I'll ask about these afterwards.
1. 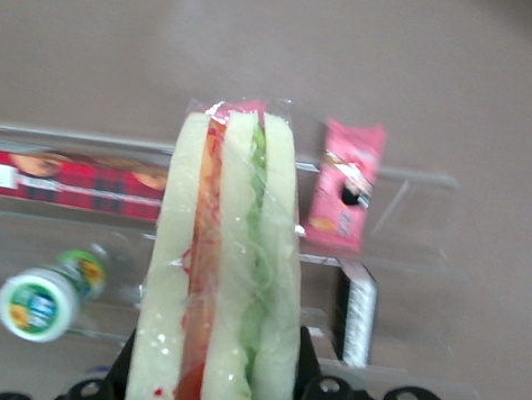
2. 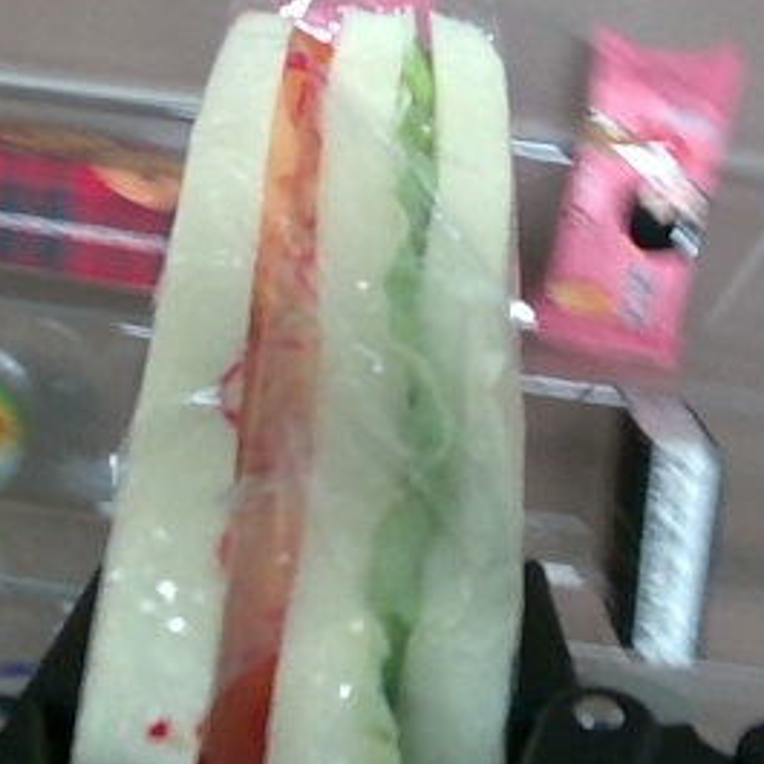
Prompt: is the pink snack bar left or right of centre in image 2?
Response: right

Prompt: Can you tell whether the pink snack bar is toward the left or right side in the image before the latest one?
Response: right

